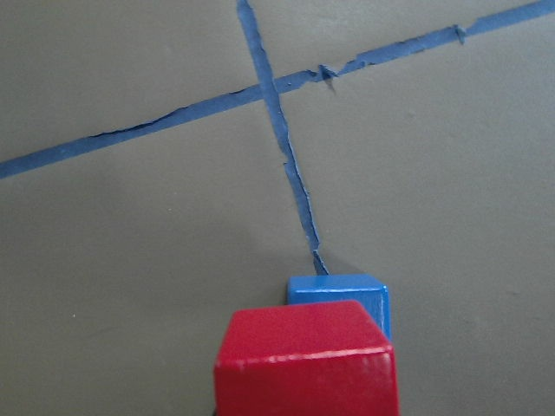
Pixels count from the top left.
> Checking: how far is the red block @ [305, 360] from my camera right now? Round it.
Roughly 0.12 metres.
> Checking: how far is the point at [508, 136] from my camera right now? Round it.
Roughly 0.25 metres.
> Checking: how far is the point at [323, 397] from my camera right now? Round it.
Roughly 0.12 metres.
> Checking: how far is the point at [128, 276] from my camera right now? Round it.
Roughly 0.25 metres.
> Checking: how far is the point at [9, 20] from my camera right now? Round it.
Roughly 0.26 metres.
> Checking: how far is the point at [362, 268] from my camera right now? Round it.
Roughly 0.25 metres.
